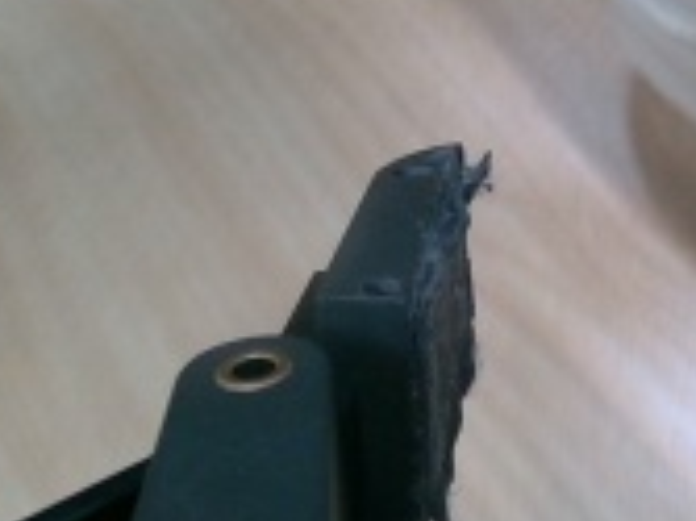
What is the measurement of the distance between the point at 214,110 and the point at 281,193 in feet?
0.117

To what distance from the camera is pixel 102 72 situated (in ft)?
0.871

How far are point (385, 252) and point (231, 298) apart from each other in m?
0.137

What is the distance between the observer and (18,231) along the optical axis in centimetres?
24.6

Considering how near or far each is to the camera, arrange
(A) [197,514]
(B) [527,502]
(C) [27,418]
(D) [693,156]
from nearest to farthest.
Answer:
(A) [197,514] < (B) [527,502] < (D) [693,156] < (C) [27,418]

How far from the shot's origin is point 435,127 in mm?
219

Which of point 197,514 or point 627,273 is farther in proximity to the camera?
point 627,273

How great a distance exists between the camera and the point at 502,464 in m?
0.176

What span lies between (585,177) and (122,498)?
148mm

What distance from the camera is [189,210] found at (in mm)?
232

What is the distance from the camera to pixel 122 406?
0.695 ft

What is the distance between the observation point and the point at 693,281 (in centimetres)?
17.9

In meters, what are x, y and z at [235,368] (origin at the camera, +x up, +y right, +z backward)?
(-0.008, -0.008, -0.075)

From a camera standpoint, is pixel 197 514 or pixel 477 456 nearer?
pixel 197 514

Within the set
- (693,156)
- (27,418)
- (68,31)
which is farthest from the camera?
(68,31)

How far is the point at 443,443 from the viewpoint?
0.083 m

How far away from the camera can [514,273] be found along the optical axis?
194mm

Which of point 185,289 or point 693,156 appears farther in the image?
point 185,289

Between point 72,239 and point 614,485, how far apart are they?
14.3 cm

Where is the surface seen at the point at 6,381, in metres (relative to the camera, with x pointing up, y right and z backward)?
(-0.026, -0.073, -0.225)

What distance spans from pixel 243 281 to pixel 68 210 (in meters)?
0.056

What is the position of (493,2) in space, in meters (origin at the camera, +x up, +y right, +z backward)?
(0.068, 0.038, -0.233)

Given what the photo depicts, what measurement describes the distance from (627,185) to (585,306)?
3.1cm
